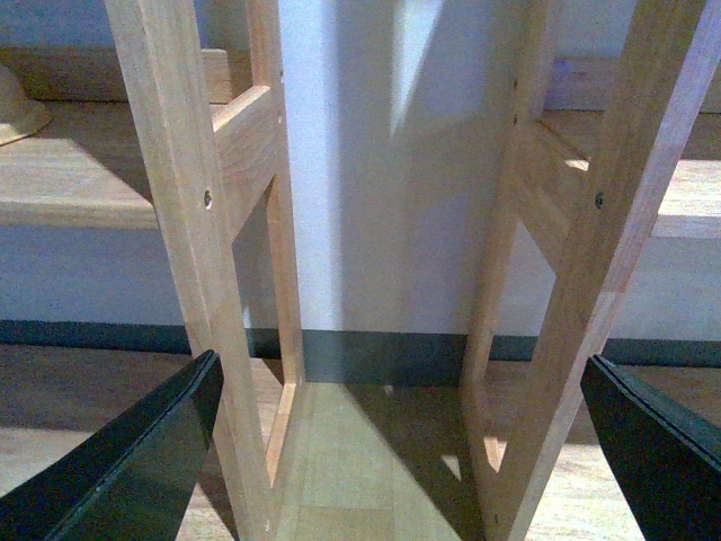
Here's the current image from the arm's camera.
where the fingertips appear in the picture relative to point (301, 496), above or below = above
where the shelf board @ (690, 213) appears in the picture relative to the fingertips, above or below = above
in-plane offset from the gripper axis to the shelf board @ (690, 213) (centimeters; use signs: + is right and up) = (20.1, -3.7)
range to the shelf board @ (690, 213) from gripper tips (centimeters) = 27.8
